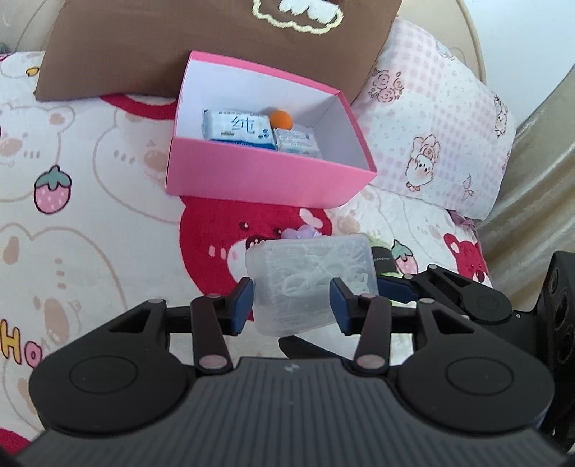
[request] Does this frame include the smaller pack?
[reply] yes
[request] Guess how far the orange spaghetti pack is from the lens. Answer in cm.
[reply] This image doesn't seem to have an orange spaghetti pack in it.
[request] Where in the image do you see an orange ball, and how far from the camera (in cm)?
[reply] column 281, row 119, 46.3 cm
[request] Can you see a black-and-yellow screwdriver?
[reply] no
